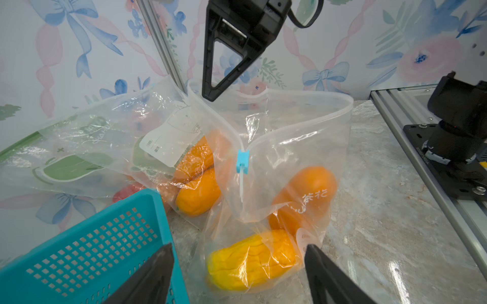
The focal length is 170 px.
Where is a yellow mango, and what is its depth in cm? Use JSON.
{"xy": [244, 265], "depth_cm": 21.1}
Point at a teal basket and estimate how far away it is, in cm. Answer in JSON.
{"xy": [78, 267], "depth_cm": 28.9}
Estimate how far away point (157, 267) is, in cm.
7.7
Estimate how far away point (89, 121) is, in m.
0.299
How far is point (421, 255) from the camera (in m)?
0.246
